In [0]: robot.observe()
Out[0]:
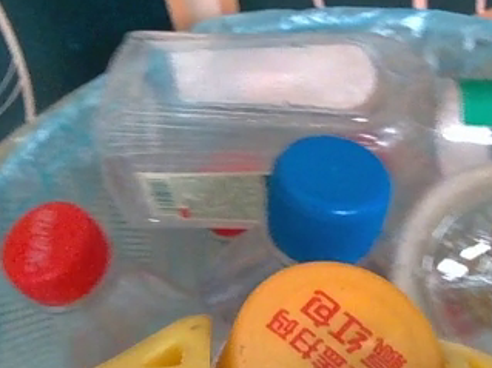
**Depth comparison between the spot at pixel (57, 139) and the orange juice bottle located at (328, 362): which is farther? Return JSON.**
{"value": "spot at pixel (57, 139)"}

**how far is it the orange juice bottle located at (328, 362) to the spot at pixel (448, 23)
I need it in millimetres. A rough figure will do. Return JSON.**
{"value_mm": 183}

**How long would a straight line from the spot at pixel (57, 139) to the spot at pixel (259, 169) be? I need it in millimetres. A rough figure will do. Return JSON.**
{"value_mm": 75}

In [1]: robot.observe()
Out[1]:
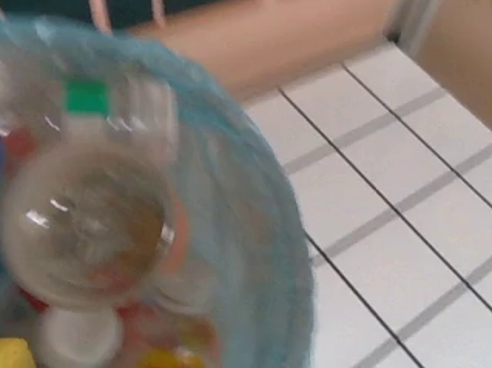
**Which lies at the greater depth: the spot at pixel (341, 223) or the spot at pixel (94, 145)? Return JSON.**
{"value": "spot at pixel (341, 223)"}

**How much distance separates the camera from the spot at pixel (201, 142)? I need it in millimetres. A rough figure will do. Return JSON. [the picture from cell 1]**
{"value_mm": 271}

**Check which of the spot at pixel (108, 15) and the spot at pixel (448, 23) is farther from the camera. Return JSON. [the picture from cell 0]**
{"value": "spot at pixel (108, 15)"}

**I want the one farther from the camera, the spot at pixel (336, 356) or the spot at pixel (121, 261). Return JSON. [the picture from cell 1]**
{"value": "spot at pixel (336, 356)"}

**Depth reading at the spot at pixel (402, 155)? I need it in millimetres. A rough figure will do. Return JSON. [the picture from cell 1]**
{"value_mm": 670}

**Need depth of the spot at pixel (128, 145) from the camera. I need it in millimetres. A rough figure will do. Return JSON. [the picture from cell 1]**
{"value_mm": 267}

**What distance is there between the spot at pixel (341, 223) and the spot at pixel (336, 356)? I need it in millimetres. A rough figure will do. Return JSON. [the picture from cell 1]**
{"value_mm": 136}

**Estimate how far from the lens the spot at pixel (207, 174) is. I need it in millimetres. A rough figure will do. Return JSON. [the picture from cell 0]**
{"value_mm": 208}

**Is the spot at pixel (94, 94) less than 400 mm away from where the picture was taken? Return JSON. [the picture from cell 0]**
{"value": true}

